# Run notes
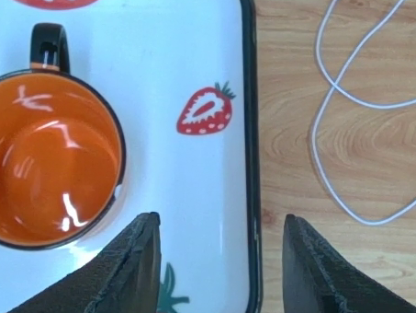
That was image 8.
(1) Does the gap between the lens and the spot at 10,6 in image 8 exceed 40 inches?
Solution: no
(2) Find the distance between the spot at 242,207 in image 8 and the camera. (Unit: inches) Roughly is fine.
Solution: 15 inches
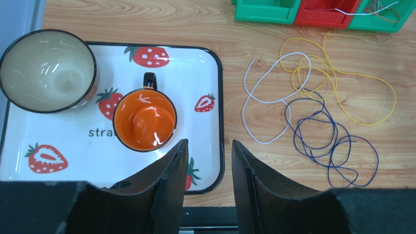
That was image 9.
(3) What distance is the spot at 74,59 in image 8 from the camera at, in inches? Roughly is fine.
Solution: 15 inches
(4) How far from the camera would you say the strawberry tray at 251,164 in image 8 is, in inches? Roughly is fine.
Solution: 15 inches
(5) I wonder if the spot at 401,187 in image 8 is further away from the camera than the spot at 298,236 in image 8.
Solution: yes
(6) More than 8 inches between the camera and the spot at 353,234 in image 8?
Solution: yes
